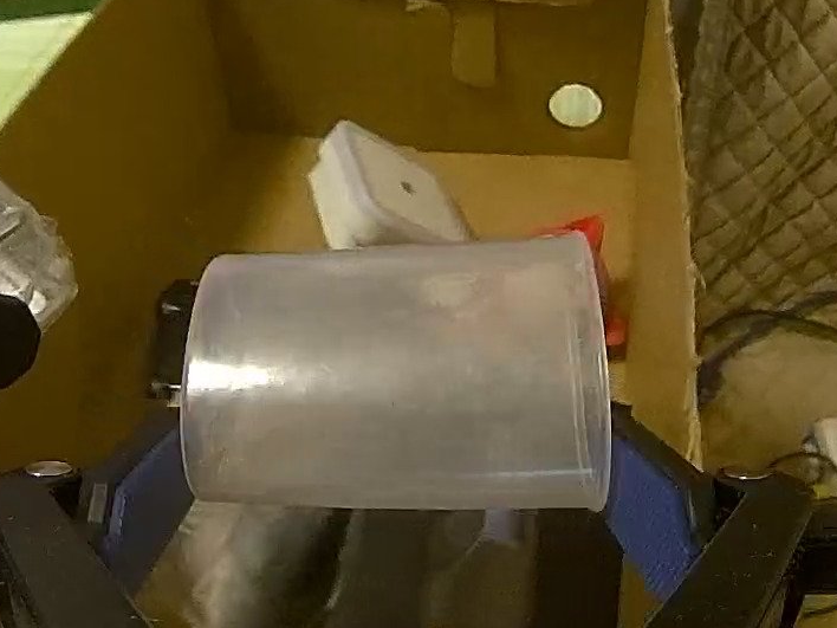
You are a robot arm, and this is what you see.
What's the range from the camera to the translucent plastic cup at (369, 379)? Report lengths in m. 0.129 m
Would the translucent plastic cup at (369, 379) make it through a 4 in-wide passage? yep
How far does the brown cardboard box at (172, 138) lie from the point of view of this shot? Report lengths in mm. 395 mm
